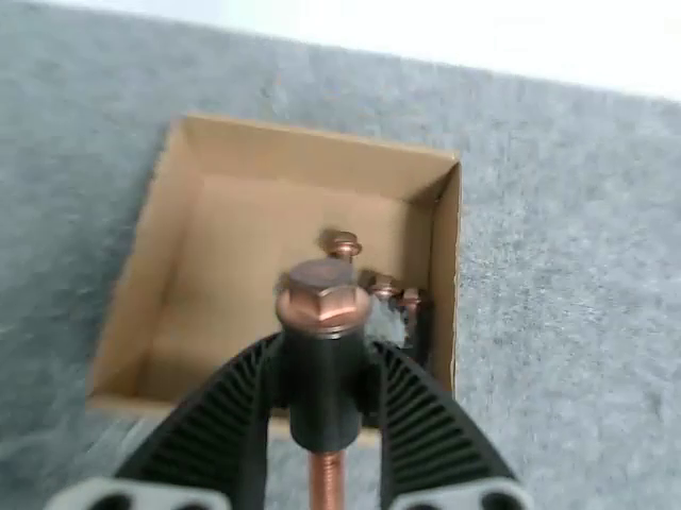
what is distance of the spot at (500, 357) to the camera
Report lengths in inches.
11

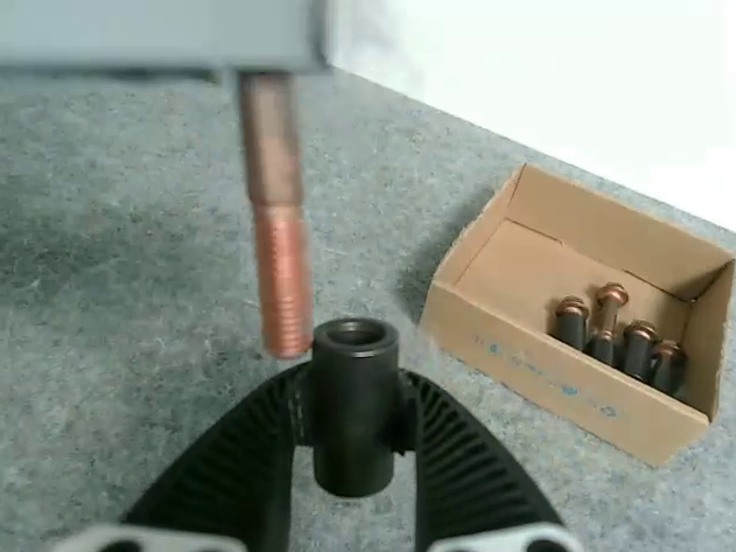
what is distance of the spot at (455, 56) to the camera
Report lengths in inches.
19

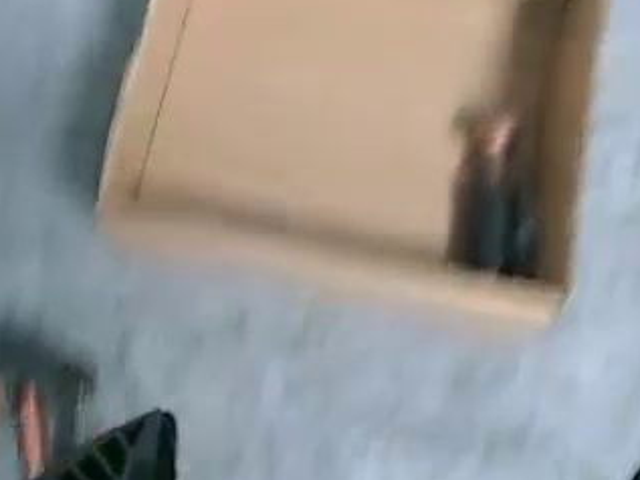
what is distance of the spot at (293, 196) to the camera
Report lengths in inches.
14

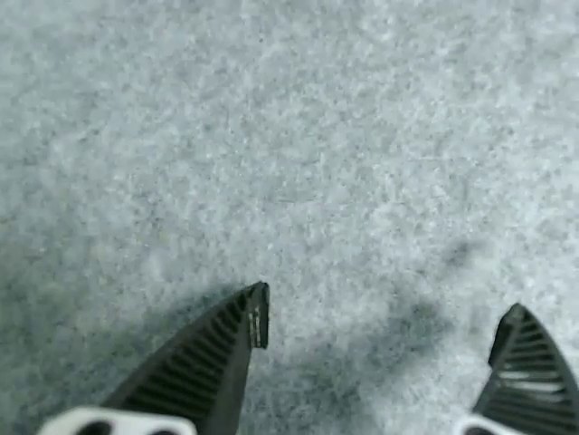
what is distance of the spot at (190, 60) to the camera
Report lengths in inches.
6

